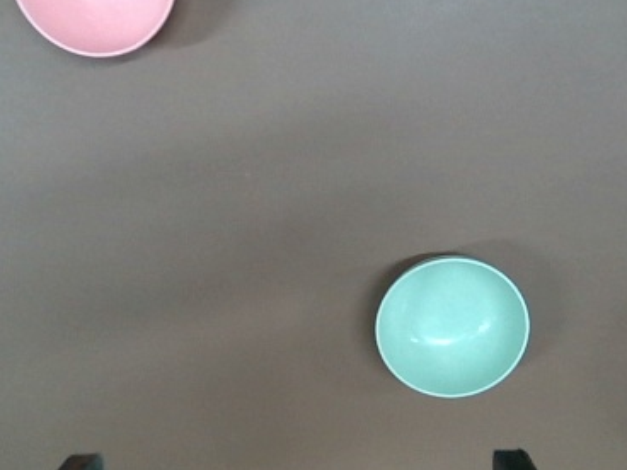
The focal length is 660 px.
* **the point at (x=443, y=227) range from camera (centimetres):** 60.9
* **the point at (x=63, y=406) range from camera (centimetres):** 70.3
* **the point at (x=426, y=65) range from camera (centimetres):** 56.6
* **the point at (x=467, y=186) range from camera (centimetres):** 59.5
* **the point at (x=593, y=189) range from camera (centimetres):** 58.5
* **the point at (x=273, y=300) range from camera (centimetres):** 64.6
